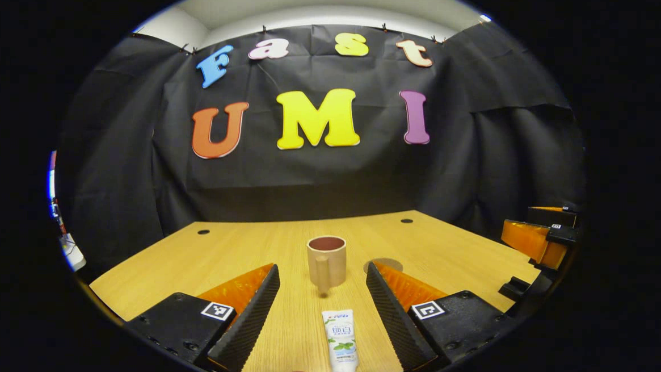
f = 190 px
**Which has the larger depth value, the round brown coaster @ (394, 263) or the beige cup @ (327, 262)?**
round brown coaster

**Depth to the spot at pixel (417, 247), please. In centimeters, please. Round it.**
41

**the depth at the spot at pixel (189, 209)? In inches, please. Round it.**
25

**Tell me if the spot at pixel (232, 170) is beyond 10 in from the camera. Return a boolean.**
true

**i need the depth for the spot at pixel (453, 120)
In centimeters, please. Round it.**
67

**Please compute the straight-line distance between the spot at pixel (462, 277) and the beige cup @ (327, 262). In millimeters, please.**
279

